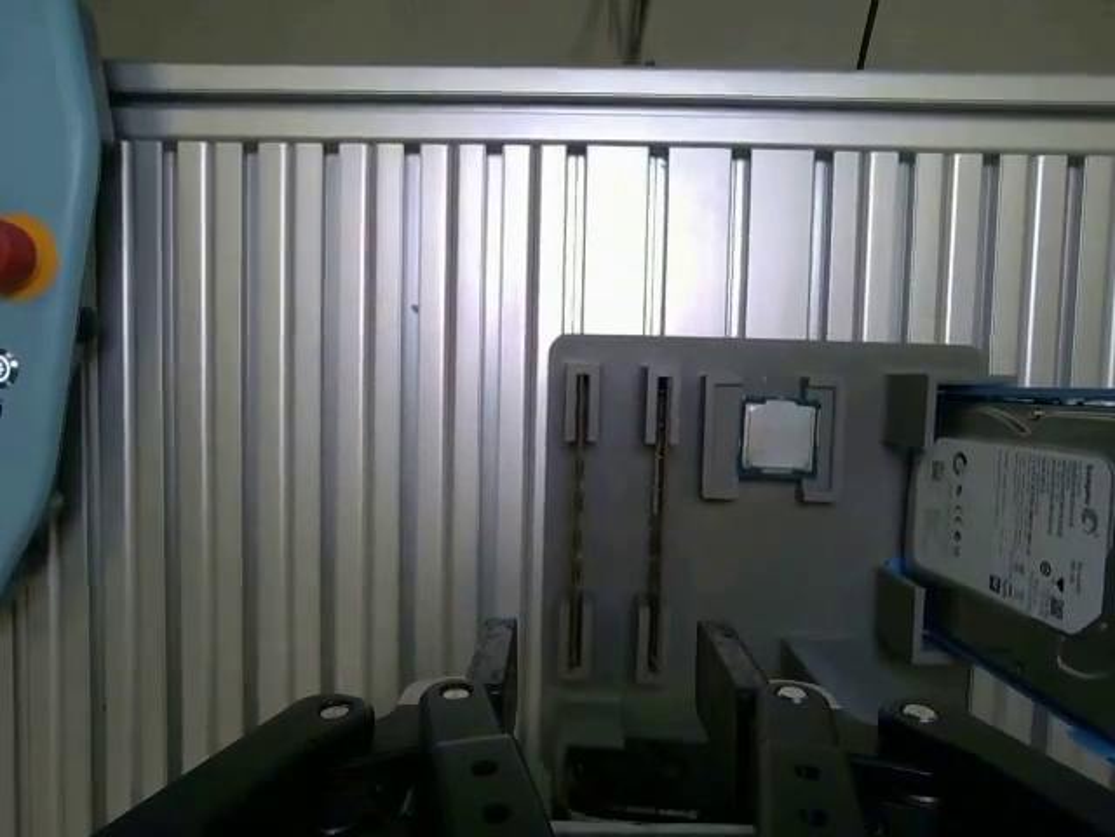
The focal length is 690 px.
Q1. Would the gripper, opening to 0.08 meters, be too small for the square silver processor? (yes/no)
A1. no

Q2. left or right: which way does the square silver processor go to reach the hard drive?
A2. right

